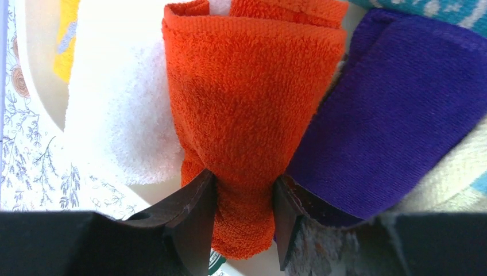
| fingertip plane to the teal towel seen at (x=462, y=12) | 12 mm |
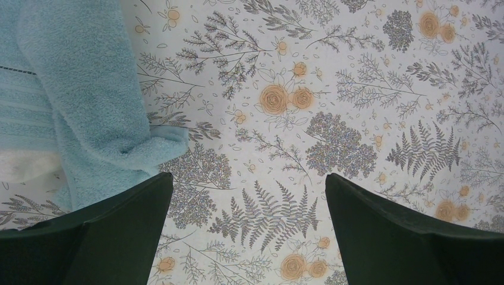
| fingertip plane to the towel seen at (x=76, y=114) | 75 mm |
